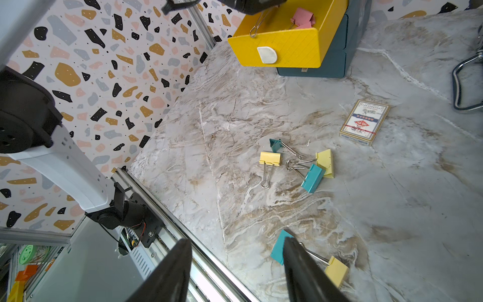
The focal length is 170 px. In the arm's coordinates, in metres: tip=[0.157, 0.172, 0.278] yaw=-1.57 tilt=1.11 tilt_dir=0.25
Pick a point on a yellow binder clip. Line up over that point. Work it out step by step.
Yellow binder clip: at (270, 158)
Spot straight below the gripper: (308, 263)
Gap right in the image ~ -0.041 m
Gap up in the image ~ 0.197 m
Image right, in the arm's axes = (cos(yaw), sin(yaw)) = (cos(-1.57), sin(-1.57)) = (0.001, -1.000)
Image up, in the arm's axes = (-sin(yaw), cos(yaw)) = (1.000, 0.001)
Move = gap right * image right + gap up * image up = -0.041 * (0.001, -1.000) + 0.197 * (1.000, 0.001) = (0.197, 0.041) m
New position = tip + move = (0.157, 0.172) + (0.197, 0.041) = (0.354, 0.213) m
Length of the move = sqrt(0.197**2 + 0.041**2) = 0.201 m
Lined up to begin with (within 0.02 m)? 0.201 >= 0.02, so no
